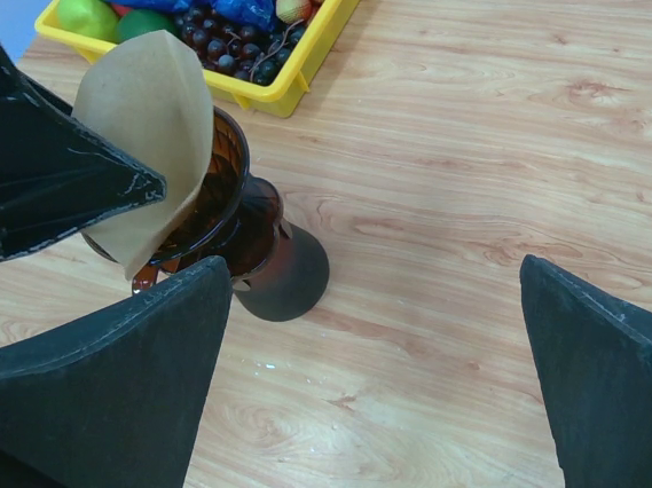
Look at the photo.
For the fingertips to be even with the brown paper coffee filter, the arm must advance 110 millimeters.
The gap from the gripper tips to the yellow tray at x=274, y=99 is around 377 millimeters.
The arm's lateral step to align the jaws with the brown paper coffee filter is 108 millimeters to the left.
